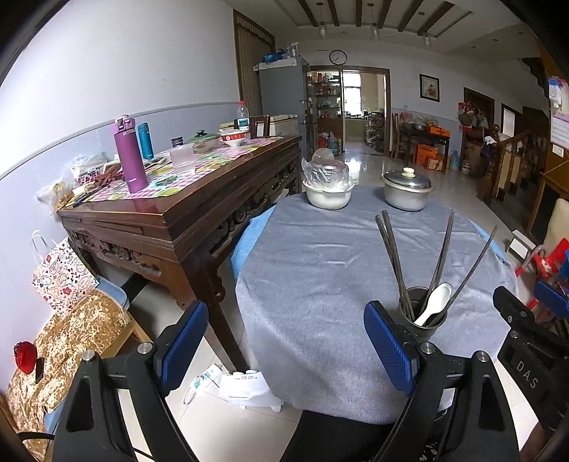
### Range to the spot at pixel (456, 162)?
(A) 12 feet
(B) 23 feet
A

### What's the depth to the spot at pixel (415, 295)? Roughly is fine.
1 foot

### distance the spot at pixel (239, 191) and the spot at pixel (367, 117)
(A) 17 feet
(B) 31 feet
A

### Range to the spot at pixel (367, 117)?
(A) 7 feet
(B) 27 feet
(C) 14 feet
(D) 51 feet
C

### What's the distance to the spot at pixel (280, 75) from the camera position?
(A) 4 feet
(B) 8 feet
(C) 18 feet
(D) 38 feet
B

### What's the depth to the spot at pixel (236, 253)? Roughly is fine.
2 feet

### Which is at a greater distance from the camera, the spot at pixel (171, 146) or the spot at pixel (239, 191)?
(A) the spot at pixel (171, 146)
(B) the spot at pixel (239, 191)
A

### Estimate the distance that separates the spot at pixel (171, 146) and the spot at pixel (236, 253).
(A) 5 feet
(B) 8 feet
A

